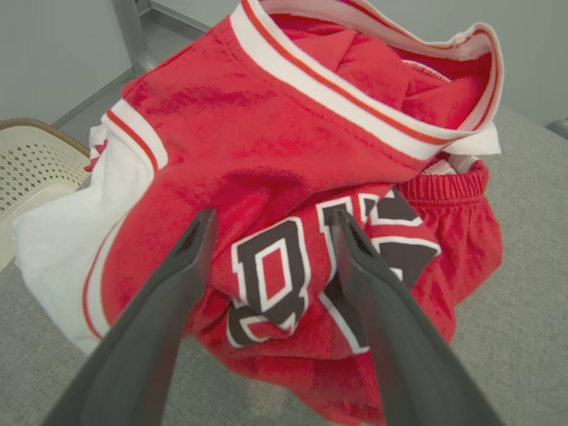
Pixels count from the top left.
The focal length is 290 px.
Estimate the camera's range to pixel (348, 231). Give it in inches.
3.6 inches
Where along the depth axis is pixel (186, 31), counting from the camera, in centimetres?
72.6 centimetres
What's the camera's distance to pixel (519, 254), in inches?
8.3 inches
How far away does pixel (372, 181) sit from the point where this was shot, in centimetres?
11.5 centimetres
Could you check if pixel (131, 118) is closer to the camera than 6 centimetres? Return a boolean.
false
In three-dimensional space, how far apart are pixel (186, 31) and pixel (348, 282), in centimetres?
85.8 centimetres
